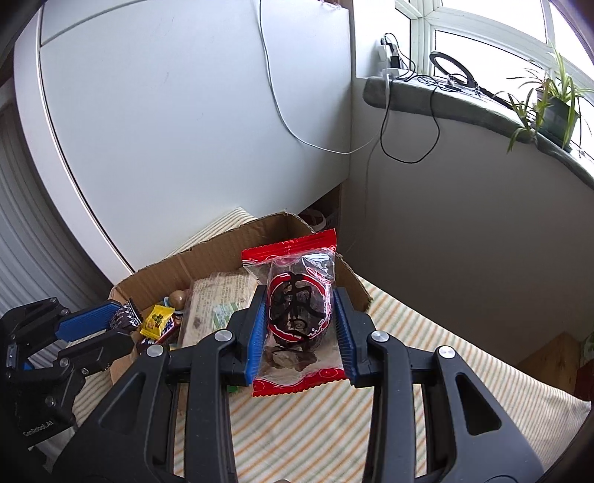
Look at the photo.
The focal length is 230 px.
The 3D distance between the surface at (x=208, y=359) and the surface at (x=389, y=123) comes to 59.4cm.
The surface at (x=253, y=191) sits 43.9cm from the camera.
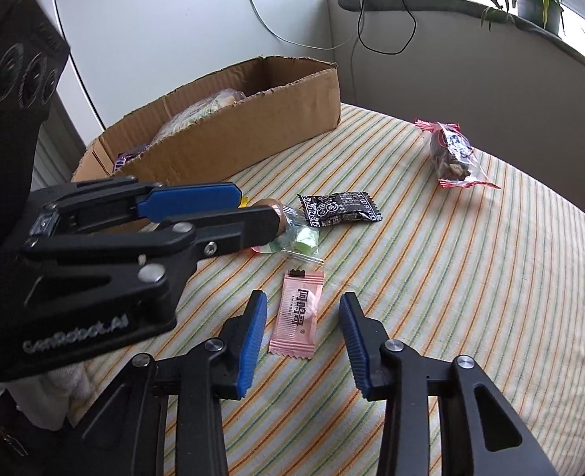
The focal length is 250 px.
The 3D distance between the surface at (x=368, y=135) and the surface at (x=369, y=210) comes to 10.1cm.
The surface at (x=368, y=135) sits 21.5cm from the camera.
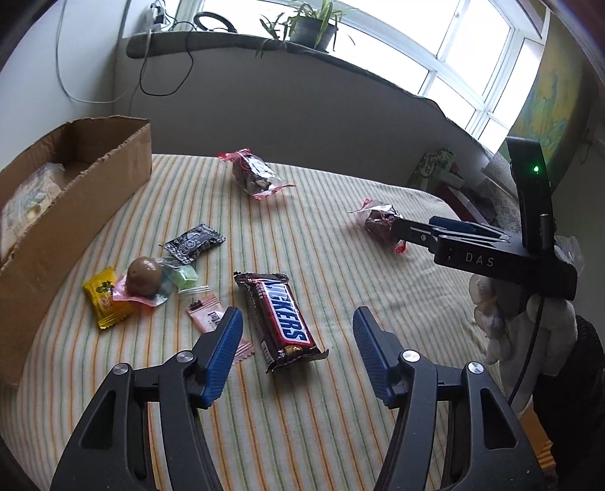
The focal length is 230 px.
The 3D distance between the surface at (x=453, y=119) and the surface at (x=243, y=117) comes to 185.2cm.
The surface at (x=260, y=177) sits 22.5cm from the camera.
